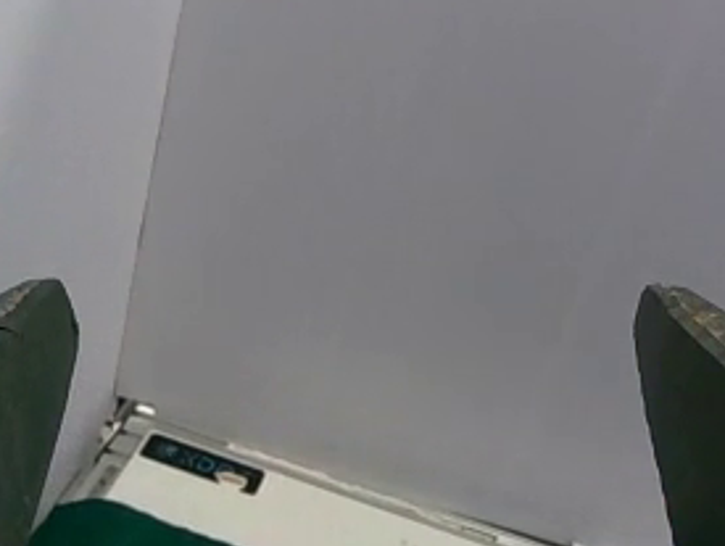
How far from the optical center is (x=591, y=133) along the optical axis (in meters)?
0.789

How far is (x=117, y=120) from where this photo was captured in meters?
0.744

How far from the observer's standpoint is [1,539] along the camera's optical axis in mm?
127

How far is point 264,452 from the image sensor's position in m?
0.989

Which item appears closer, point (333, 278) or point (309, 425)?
point (333, 278)

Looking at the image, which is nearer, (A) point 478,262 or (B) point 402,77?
(B) point 402,77

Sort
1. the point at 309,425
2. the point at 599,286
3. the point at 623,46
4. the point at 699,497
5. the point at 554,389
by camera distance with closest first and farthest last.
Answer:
1. the point at 699,497
2. the point at 623,46
3. the point at 599,286
4. the point at 554,389
5. the point at 309,425

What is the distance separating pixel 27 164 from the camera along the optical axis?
0.625 metres

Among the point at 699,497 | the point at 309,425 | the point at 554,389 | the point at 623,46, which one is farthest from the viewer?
the point at 309,425

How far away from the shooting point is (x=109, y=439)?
951mm

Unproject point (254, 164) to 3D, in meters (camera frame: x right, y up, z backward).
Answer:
(-0.089, 0.090, -0.851)

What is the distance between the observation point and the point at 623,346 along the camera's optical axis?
2.859 feet

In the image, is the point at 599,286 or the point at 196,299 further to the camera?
the point at 196,299

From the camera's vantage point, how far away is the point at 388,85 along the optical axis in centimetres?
79.9

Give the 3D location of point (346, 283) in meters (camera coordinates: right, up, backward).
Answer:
(-0.013, -0.008, -0.889)

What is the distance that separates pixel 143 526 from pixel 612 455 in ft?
1.335

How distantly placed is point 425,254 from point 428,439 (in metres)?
0.188

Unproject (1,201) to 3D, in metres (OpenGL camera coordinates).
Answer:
(-0.212, 0.042, -0.610)

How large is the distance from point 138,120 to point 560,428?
17.66 inches

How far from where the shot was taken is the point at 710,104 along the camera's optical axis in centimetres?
76.2

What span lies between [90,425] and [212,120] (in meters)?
0.303

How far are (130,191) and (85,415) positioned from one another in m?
0.210

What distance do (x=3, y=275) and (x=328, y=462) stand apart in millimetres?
422
